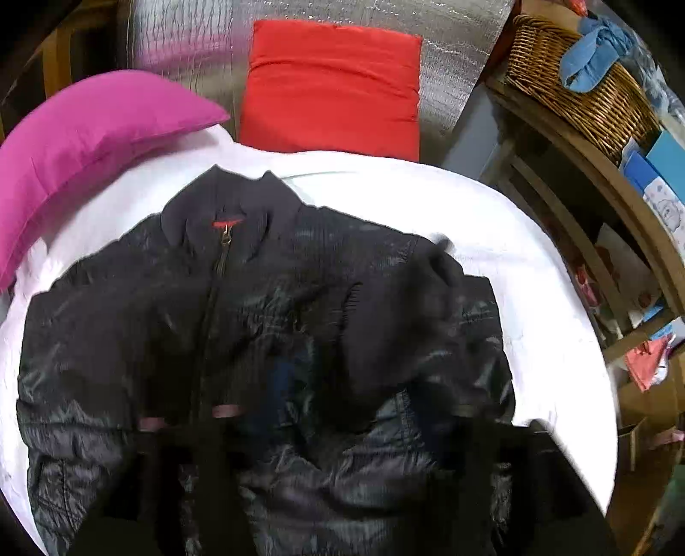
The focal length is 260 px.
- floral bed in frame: False.
- Euclidean the point at (361, 476)–the point at (263, 309) (centimeters): 15.2
- white bed position in the image: (492, 223)
- the point at (126, 240) compared to the point at (391, 133), nearer: point at (126, 240)
- pixel of the black quilted jacket: (240, 325)
